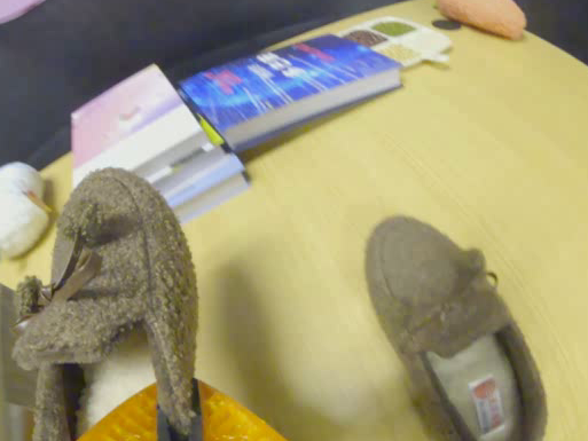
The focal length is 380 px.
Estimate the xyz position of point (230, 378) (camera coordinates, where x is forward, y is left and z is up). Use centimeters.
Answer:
(30.4, 4.9, -16.1)

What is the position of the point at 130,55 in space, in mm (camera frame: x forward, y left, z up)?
(685, 322, 420)

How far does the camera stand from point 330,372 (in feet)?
0.963

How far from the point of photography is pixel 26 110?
65.4cm

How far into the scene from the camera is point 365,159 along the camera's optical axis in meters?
0.441

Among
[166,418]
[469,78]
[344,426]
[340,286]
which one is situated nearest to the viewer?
[166,418]

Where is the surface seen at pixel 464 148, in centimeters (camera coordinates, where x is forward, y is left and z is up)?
(42.0, -21.4, 10.0)

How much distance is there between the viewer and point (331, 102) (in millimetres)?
468

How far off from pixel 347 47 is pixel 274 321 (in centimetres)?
47.7

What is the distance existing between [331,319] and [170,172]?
0.252m

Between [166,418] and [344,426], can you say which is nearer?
[166,418]

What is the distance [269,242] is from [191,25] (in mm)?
612

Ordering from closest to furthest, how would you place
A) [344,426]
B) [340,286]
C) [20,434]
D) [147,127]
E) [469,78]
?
[20,434] < [344,426] < [340,286] < [147,127] < [469,78]

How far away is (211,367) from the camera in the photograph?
1.037 ft

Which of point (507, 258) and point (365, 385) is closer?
point (365, 385)

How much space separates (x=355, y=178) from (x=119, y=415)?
37.4 cm

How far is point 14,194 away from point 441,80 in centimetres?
68.1

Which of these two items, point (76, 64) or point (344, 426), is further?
point (76, 64)

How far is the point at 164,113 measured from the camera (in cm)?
42.8

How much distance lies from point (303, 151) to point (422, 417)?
36.6 centimetres

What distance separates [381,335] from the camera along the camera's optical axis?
0.305m

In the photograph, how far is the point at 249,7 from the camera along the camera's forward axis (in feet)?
2.310

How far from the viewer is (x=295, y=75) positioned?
490mm
